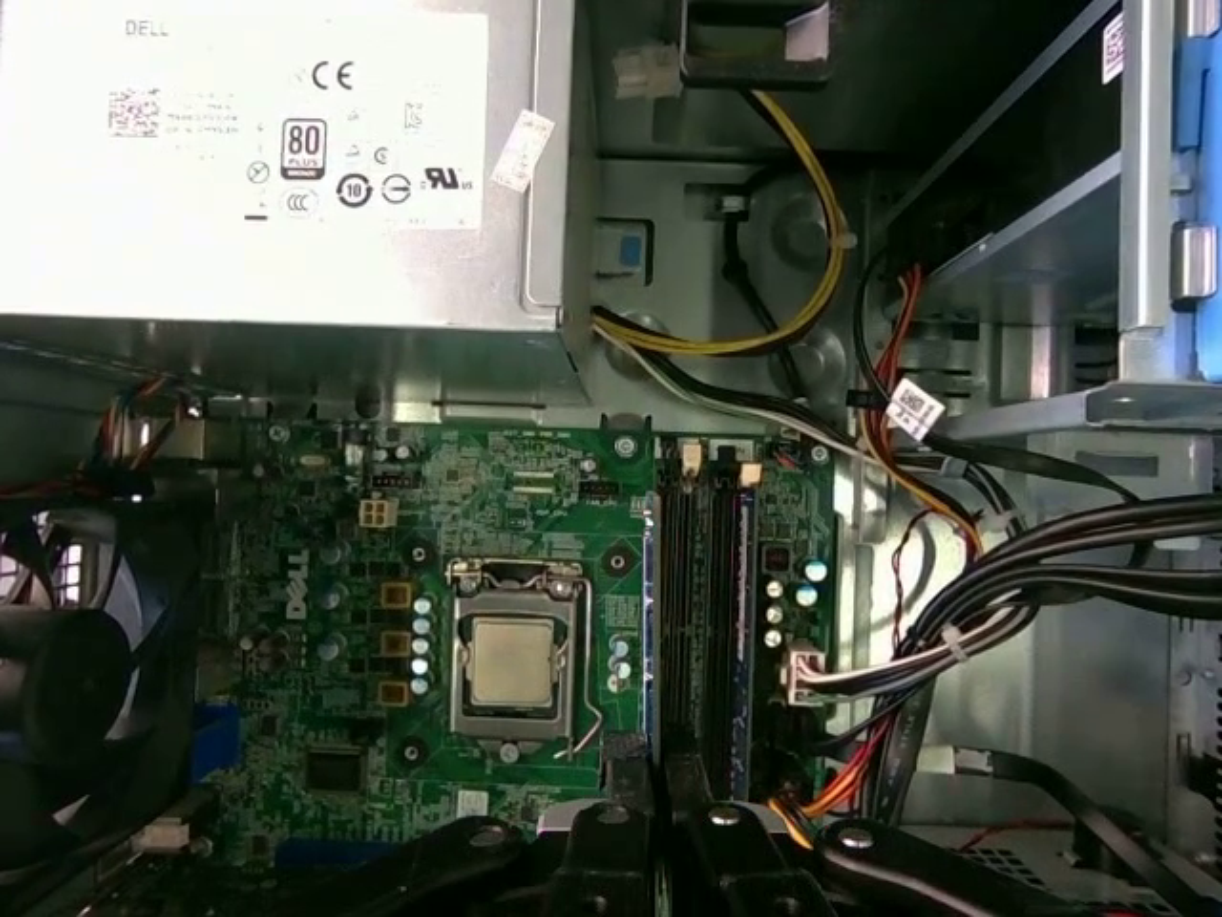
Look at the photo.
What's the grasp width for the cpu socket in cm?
about 4.5 cm
